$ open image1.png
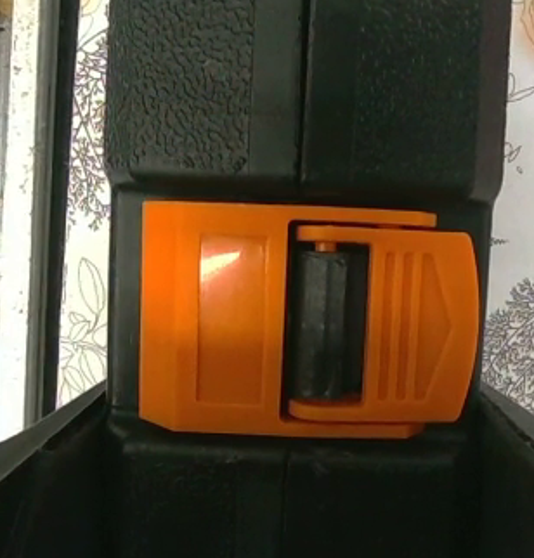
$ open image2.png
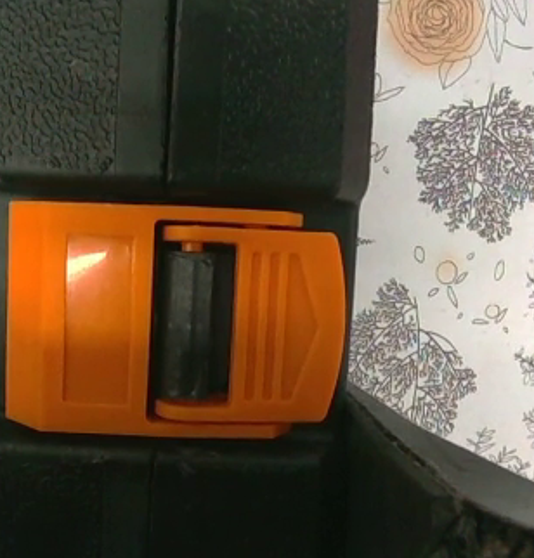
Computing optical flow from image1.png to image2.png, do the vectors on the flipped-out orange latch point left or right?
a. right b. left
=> b
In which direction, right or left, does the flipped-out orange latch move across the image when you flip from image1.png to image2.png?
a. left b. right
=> a
